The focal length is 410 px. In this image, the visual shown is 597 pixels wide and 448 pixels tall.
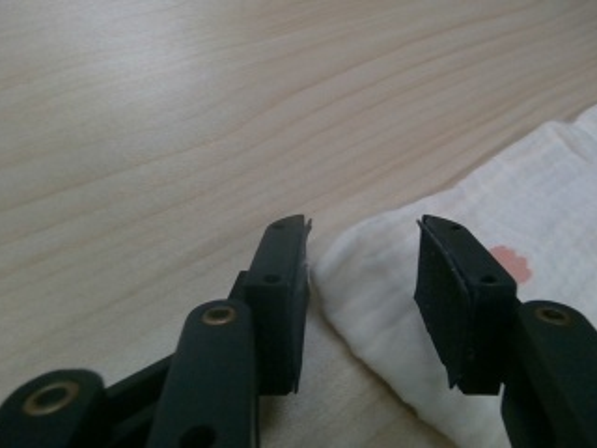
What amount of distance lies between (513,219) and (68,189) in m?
0.139

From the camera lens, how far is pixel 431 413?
99mm

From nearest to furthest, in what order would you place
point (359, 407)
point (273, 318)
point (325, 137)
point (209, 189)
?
1. point (273, 318)
2. point (359, 407)
3. point (209, 189)
4. point (325, 137)

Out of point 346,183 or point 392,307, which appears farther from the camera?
point 346,183

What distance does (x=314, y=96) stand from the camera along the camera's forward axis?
15.6cm

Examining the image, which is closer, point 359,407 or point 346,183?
point 359,407

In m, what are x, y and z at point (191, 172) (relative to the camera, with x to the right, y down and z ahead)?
(-0.033, -0.016, 0.128)

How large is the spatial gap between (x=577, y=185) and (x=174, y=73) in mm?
161

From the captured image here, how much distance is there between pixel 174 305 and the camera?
10.5 centimetres

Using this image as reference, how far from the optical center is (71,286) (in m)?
0.104

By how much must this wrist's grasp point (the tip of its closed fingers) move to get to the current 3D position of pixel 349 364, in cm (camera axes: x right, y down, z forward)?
(-0.4, 2.9, -0.8)

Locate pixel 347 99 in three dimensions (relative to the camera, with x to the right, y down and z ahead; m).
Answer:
(0.020, -0.049, 0.158)

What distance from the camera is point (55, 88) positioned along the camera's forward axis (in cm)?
13.7

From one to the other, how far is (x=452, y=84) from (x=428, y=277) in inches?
4.79

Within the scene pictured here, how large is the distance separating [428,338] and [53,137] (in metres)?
0.124

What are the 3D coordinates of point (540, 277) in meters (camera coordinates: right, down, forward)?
(0.073, 0.016, 0.117)

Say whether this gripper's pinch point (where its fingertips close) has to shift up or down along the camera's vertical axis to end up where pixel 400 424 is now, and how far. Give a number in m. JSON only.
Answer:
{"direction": "down", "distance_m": 0.042}

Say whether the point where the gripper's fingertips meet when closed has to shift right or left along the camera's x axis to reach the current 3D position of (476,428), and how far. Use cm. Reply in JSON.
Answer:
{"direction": "right", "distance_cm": 2.2}

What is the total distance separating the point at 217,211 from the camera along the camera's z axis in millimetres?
122

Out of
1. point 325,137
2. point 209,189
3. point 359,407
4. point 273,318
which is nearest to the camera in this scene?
point 273,318

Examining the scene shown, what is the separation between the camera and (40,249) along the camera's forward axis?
108 mm

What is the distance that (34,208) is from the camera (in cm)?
11.4

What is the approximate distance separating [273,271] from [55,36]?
13.5cm

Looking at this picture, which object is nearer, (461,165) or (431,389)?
(431,389)

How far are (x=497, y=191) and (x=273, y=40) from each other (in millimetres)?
109

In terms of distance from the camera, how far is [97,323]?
0.100 metres

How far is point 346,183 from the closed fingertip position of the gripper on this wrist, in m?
0.031
